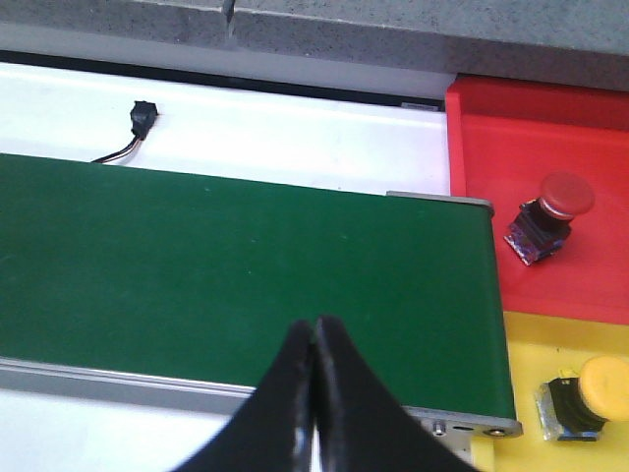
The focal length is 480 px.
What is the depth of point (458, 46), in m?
0.42
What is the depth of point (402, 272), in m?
0.31
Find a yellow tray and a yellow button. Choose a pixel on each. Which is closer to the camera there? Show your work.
Yellow tray: pixel (546, 344), depth ≈ 35.3 cm
Yellow button: pixel (603, 383), depth ≈ 27.2 cm
Compare the depths: 27.2 < 35.3
Answer: yellow button
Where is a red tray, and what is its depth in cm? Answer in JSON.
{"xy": [514, 132], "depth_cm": 48.0}
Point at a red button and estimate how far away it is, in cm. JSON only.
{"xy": [568, 196], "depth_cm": 34.0}
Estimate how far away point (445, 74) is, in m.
0.46
